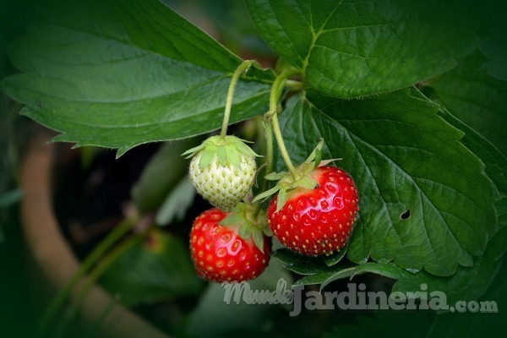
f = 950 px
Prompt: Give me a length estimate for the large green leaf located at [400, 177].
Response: 2.8 in.

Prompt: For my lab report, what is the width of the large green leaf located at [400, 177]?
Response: 2.0 in.

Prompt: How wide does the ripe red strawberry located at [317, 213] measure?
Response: 1.1 in.

